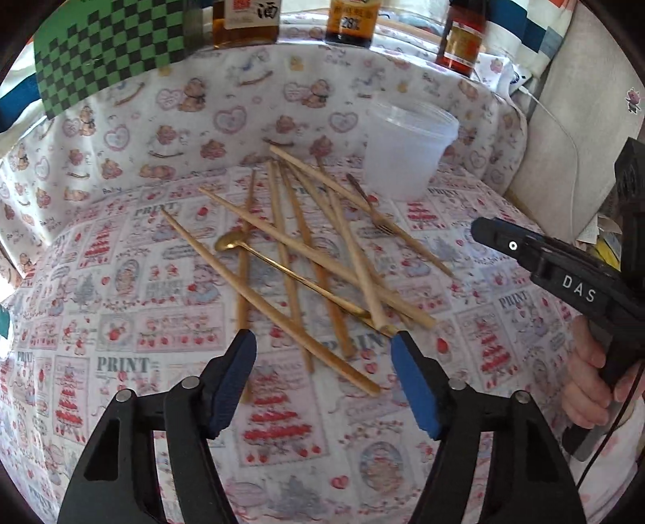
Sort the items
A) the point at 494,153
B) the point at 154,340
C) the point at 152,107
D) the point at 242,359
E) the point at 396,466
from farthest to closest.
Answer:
the point at 494,153
the point at 152,107
the point at 154,340
the point at 396,466
the point at 242,359

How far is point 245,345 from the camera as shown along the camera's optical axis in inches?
3.79

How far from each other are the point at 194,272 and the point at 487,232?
21.9 cm

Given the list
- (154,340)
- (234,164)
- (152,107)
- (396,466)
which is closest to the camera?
(396,466)

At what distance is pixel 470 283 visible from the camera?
0.20m

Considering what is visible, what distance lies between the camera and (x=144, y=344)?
139 mm

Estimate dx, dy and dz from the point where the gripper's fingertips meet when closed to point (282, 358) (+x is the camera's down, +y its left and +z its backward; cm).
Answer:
(2.2, 2.5, -1.9)

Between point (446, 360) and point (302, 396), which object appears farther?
point (446, 360)

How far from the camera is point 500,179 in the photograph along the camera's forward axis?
37.9 centimetres

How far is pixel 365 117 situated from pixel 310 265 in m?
0.20

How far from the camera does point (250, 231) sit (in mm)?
210

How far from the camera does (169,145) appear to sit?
209 millimetres

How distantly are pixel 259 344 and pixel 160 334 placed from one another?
75mm

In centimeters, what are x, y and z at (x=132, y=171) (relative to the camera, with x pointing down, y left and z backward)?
(-11.6, 22.4, -21.2)

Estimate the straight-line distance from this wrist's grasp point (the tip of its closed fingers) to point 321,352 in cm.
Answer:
2.1

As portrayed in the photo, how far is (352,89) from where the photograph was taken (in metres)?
0.22

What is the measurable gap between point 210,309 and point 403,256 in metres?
0.17

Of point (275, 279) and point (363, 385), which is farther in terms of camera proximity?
point (275, 279)

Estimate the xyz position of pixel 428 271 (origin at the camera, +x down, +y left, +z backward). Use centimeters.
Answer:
(0.2, -9.5, -20.5)

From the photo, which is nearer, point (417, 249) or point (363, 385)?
point (363, 385)

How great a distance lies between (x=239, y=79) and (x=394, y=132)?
0.16m

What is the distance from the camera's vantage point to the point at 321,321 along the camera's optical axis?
16.9cm

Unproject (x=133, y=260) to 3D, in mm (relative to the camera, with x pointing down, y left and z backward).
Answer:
(-8, 171, -178)

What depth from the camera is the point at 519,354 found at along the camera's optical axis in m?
0.16

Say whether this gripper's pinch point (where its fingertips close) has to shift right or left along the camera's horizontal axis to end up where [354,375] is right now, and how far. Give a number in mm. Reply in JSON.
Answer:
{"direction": "right", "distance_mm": 21}

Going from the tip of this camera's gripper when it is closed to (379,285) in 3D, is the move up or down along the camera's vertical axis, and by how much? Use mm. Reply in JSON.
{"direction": "up", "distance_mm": 23}

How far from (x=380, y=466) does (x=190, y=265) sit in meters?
0.20
